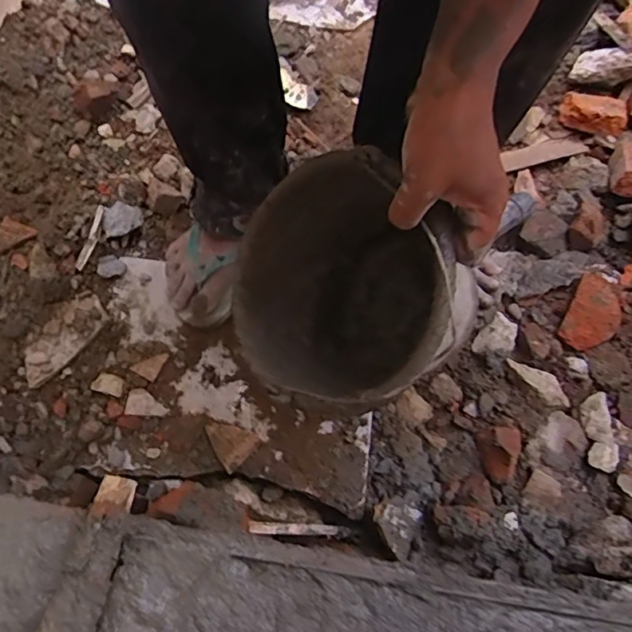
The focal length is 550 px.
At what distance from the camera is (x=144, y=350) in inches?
29.30

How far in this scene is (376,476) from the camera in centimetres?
71.9

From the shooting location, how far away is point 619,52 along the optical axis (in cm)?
94.5

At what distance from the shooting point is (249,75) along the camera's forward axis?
622 millimetres

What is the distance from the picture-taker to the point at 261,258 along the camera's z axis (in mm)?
572

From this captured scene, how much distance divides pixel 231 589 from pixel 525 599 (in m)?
0.24

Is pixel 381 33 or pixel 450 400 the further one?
pixel 450 400

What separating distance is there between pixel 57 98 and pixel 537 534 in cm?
96.0

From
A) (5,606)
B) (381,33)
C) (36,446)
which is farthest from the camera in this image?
(36,446)

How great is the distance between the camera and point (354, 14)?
1.08m

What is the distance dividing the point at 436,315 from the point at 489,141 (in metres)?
0.13

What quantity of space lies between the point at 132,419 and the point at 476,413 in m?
0.45

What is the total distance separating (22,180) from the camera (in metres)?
0.84

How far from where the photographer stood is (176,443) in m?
0.70

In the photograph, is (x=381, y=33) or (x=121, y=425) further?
(x=121, y=425)

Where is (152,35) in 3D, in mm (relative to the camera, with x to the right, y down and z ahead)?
(-149, -255, 502)

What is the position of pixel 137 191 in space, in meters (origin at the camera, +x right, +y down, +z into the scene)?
(-0.279, -0.195, 0.862)

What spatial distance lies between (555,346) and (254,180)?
0.47 metres

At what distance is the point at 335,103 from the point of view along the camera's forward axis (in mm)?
985

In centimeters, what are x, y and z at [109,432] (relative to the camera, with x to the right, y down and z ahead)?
(-25.9, 14.6, 69.1)

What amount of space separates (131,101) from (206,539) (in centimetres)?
77.5

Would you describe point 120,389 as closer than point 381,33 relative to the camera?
No

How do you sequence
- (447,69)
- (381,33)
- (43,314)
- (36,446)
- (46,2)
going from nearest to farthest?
(447,69)
(381,33)
(36,446)
(43,314)
(46,2)
